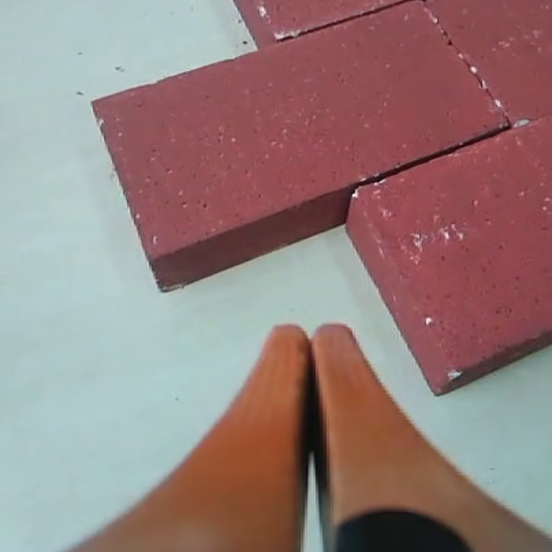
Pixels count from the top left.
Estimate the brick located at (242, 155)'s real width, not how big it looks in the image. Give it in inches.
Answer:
4.9
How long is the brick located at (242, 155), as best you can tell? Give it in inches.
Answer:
9.2
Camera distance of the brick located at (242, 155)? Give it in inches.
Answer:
16.1
